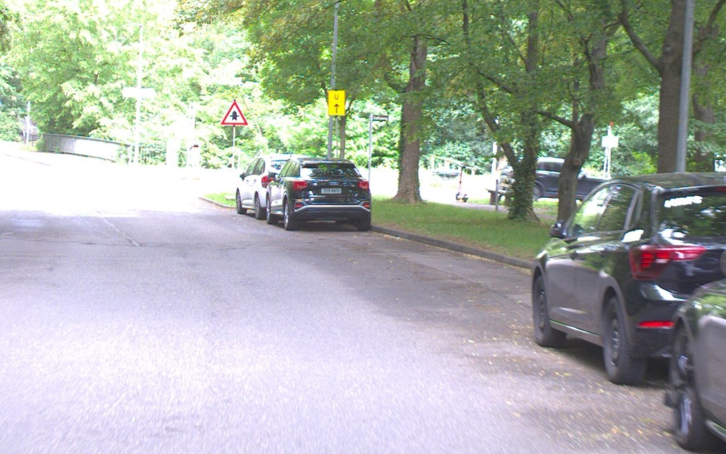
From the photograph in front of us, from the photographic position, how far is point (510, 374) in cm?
1310

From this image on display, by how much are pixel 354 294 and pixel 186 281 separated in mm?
2678

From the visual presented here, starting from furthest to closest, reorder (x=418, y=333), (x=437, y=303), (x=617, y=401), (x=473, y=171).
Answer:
(x=473, y=171), (x=437, y=303), (x=418, y=333), (x=617, y=401)

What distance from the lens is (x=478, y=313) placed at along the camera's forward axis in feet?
59.0

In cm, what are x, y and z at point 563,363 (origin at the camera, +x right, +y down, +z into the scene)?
(154, 104, 1379)

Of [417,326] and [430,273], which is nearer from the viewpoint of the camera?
[417,326]

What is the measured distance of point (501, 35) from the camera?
37.9m

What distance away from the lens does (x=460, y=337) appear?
15.8 m

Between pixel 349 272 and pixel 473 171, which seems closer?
pixel 349 272

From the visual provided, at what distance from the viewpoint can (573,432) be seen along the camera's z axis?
10.3 m

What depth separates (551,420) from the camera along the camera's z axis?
35.1 ft

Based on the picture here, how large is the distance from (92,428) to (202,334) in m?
5.65

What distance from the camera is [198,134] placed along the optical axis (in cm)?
7726

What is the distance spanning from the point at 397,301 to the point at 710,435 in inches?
413

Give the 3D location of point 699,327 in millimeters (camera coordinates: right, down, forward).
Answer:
(1825, 543, 9723)

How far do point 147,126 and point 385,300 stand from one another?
60.6 meters

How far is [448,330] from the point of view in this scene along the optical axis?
53.3 feet

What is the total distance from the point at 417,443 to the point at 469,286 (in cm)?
1182

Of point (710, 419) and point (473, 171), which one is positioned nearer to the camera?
point (710, 419)

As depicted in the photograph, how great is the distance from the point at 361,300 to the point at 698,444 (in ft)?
34.0

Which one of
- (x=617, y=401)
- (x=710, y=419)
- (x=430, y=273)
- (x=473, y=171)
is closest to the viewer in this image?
(x=710, y=419)

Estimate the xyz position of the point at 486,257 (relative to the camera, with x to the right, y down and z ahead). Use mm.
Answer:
(1896, 473, 27494)

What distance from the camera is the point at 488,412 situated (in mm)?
10974
